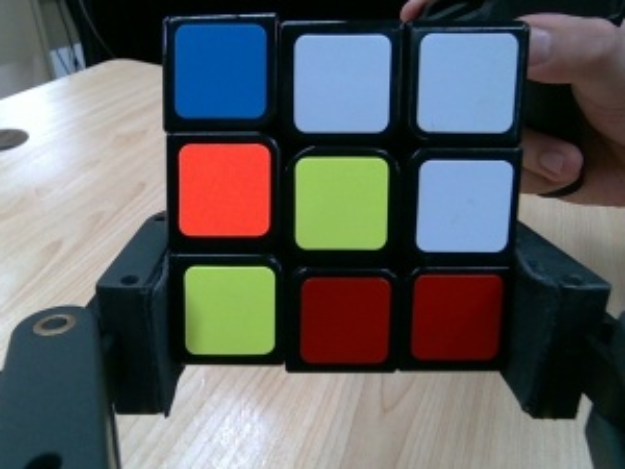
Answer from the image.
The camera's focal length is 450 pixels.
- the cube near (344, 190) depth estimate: 7.8 cm.
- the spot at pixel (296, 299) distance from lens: 8.0 cm.
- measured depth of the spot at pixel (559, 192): 23.9 cm.
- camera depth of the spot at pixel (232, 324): 8.0 cm.
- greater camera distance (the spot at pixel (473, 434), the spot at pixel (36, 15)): The spot at pixel (36, 15).
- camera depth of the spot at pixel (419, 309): 8.2 cm.
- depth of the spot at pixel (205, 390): 20.8 cm.
